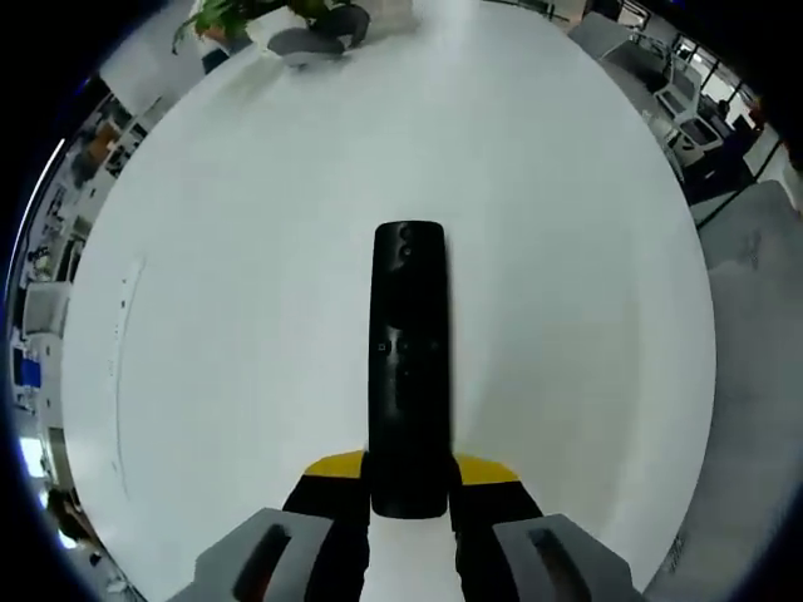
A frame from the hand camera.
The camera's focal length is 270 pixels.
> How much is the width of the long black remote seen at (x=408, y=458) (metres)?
about 0.035 metres
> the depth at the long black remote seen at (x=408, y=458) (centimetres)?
about 10.2 centimetres
